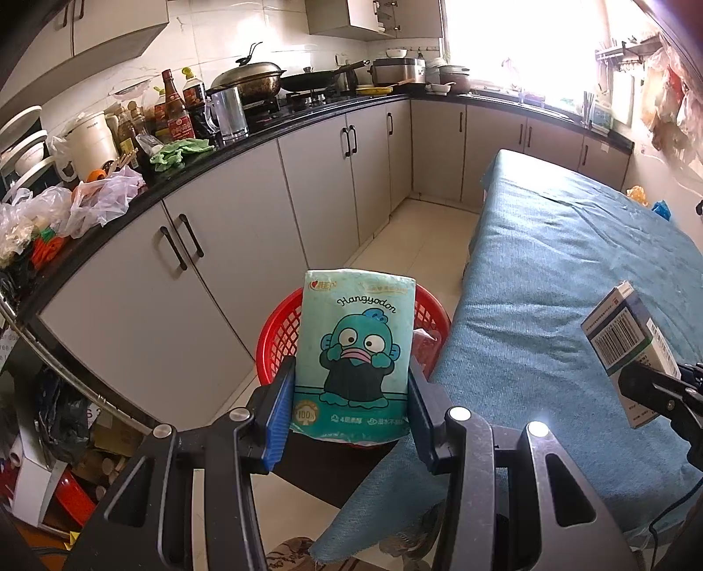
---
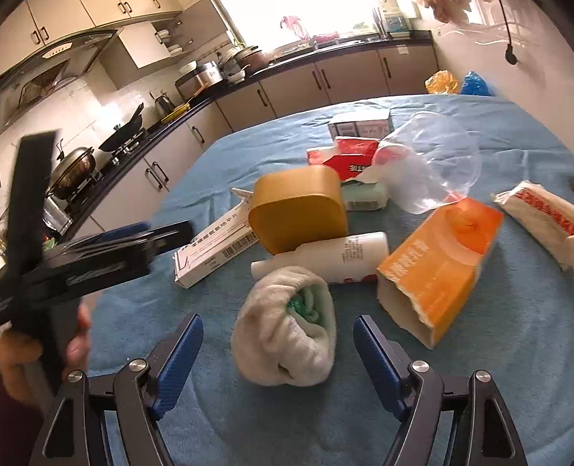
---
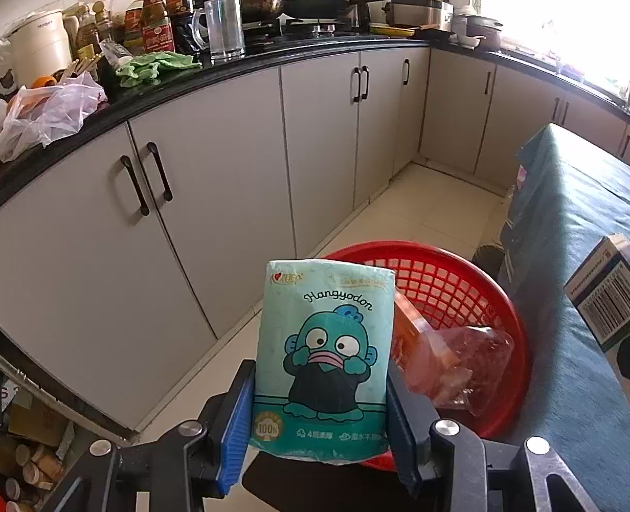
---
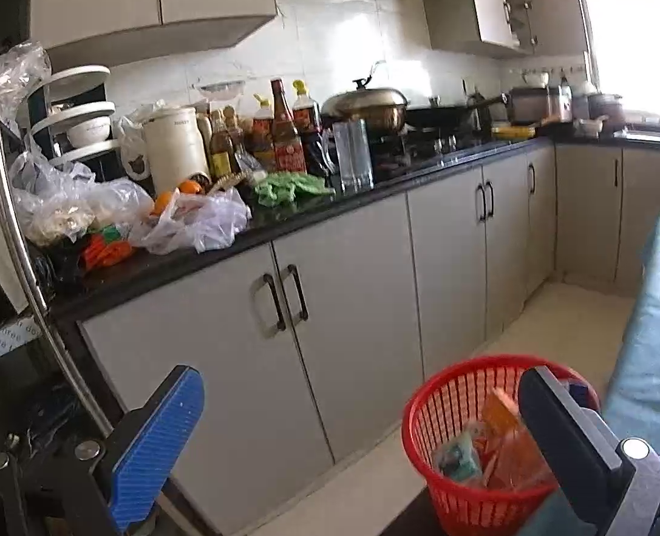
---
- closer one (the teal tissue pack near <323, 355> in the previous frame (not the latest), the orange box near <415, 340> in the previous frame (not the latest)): teal tissue pack
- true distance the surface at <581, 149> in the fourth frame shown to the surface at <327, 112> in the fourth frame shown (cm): 123
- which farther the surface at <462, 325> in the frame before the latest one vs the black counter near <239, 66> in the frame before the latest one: black counter near <239, 66> in the frame before the latest one
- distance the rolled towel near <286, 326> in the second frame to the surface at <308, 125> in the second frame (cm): 38
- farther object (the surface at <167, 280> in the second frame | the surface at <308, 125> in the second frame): surface at <308, 125> in the second frame
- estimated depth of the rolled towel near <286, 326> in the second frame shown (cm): 9
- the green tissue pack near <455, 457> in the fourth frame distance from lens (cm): 34
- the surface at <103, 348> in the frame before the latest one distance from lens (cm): 54
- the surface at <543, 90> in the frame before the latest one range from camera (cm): 106
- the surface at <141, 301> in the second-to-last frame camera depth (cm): 60
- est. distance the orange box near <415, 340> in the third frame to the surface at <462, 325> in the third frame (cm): 7
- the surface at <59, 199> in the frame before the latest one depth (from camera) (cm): 37
